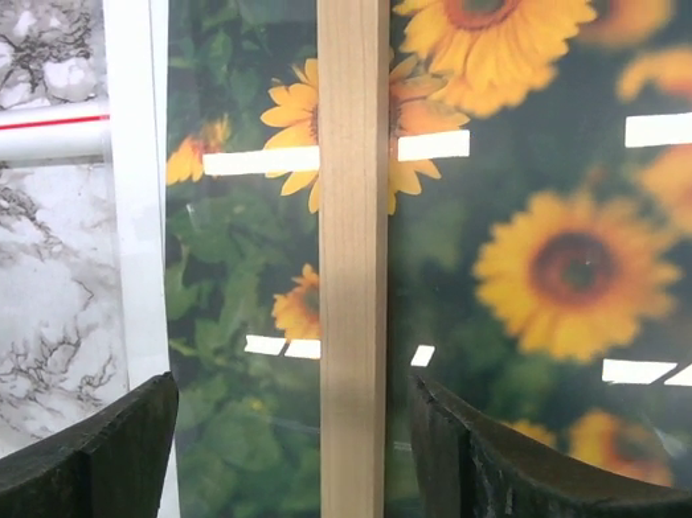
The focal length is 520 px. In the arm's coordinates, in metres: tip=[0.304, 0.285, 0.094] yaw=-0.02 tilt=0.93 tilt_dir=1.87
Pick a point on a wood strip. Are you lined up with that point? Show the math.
Wood strip: at (351, 25)
Spot straight below the gripper: (343, 373)
Gap right in the picture ≈ 0.012 m
Gap up in the picture ≈ 0.116 m
Picture right, in the arm's axes = (cos(yaw), sin(yaw)) = (cos(-0.02), sin(-0.02)) = (1.000, -0.020)
Picture up, in the arm's axes = (-sin(yaw), cos(yaw)) = (0.020, 1.000)
Move = gap right × picture right + gap up × picture up = 0.012 × (1.000, -0.020) + 0.116 × (0.020, 1.000) = (0.014, 0.116) m
Goal = tip + move = (0.304, 0.285) + (0.014, 0.116) = (0.318, 0.401) m
Distance to move = √(0.014² + 0.116²) = 0.117 m
Lined up (within 0.02 m)? 0.117 ≥ 0.02, so no
